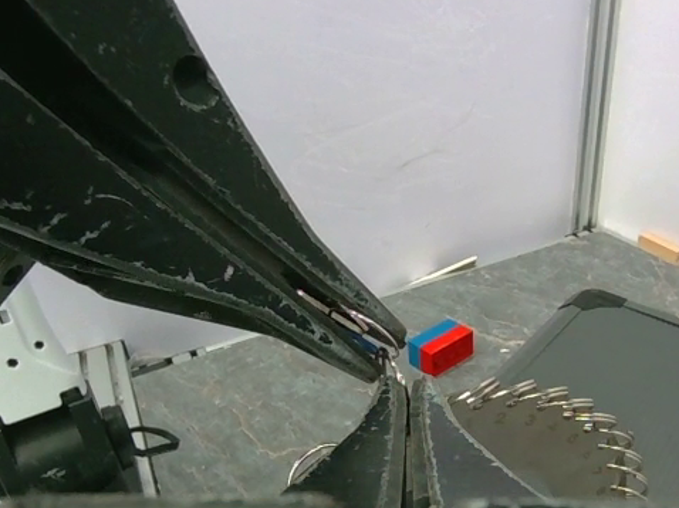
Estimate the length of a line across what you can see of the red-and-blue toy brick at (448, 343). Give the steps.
Real span ≈ 7.4 cm
Edges: (411, 362), (472, 332)
Apparent span = √((472 − 411)² + (362 − 332)²) = 68 px
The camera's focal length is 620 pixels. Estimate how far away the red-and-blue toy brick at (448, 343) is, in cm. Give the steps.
Depth = focal length × real span / apparent span = 620 × 7.4 / 68 = 67.5 cm
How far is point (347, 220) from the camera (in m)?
0.83
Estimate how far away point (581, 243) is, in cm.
92.5
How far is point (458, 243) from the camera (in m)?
0.94
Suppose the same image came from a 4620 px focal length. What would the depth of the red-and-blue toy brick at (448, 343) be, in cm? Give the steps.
Depth = focal length × real span / apparent span = 4620 × 7.4 / 68 = 502.8 cm
